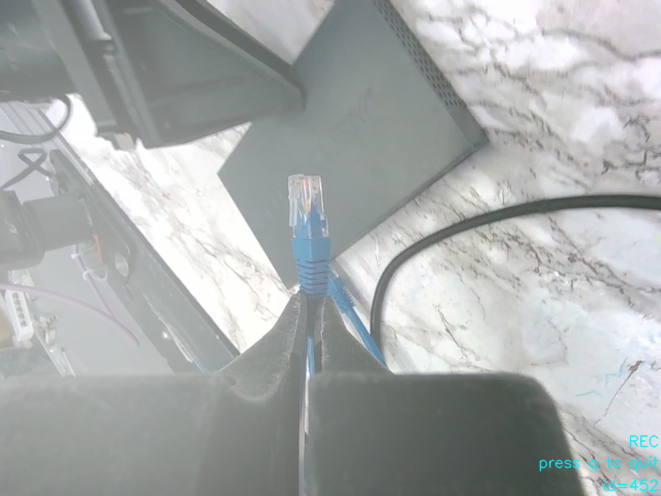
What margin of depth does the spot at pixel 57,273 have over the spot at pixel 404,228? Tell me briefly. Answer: Approximately 43.2 centimeters.
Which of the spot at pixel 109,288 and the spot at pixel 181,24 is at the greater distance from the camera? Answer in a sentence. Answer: The spot at pixel 109,288 is more distant.
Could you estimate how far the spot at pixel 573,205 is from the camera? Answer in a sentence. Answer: It's about 18.0 centimeters away.
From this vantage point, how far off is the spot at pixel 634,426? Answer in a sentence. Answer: The camera is 19.2 centimeters from the spot at pixel 634,426.
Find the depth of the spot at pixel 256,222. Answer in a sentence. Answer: It's about 28.0 centimeters away.
